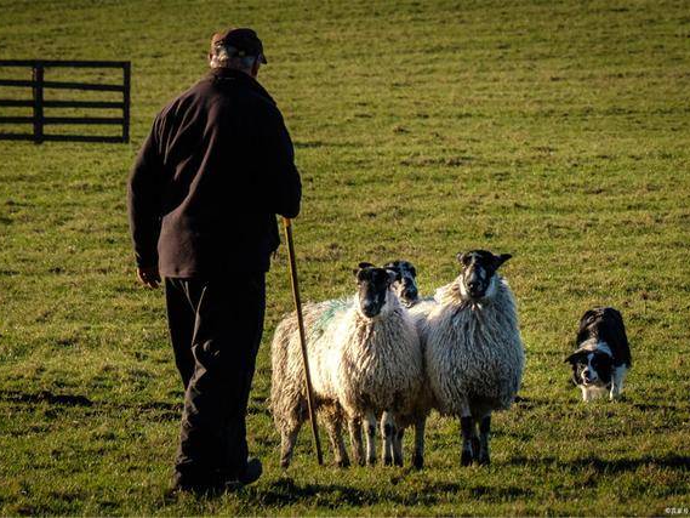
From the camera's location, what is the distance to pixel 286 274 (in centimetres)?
3809

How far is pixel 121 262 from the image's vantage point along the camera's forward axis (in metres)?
39.7

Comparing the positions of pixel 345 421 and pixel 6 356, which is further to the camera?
pixel 6 356

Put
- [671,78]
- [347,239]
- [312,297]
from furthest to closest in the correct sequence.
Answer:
1. [671,78]
2. [347,239]
3. [312,297]

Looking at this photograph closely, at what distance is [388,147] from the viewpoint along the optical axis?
55473 millimetres

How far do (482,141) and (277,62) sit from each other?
21.2m

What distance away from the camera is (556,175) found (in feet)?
163

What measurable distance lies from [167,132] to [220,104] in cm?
50

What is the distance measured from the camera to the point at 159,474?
17448mm

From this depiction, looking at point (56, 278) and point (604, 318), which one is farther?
point (56, 278)

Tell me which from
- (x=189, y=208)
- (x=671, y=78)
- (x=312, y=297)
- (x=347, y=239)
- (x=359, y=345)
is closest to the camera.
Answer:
(x=189, y=208)

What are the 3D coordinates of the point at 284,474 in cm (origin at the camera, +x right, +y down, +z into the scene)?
(-42, 151, 1700)

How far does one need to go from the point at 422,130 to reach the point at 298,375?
38.7 metres

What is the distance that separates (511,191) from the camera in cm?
4764

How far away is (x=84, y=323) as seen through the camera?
33.1 meters

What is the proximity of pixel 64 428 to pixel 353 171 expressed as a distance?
29058 mm

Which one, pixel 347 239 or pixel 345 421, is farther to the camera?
pixel 347 239

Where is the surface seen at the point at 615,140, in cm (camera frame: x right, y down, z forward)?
(621, -273, 5599)

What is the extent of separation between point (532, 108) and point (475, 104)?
6.28 feet

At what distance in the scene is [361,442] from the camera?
67.4 feet

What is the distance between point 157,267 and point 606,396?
35.3 feet

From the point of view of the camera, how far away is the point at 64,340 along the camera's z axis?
3107cm

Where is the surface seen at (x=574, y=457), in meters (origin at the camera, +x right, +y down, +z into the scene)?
(1.68, 1.46, 17.85)
